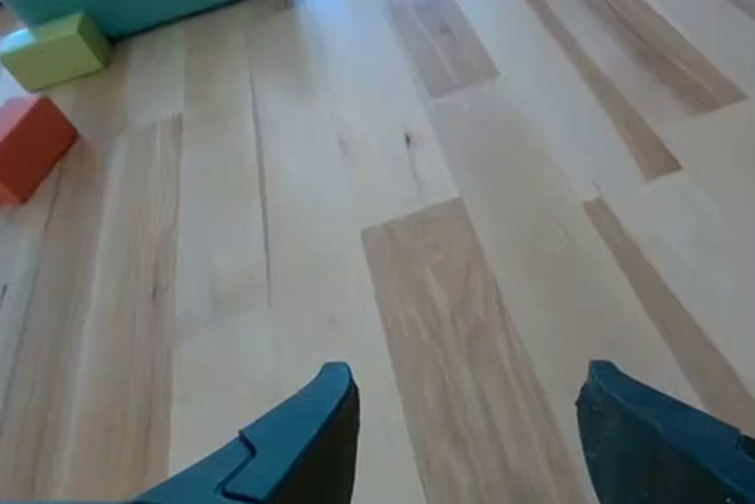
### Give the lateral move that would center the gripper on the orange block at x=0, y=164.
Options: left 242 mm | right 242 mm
left 242 mm

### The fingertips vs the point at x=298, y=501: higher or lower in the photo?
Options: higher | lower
higher

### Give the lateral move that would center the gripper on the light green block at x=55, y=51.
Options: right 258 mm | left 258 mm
left 258 mm

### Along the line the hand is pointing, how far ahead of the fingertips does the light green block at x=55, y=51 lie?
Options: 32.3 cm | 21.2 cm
32.3 cm

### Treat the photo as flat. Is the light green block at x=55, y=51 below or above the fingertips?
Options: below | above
above

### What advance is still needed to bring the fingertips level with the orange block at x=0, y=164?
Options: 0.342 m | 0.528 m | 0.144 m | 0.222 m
0.222 m

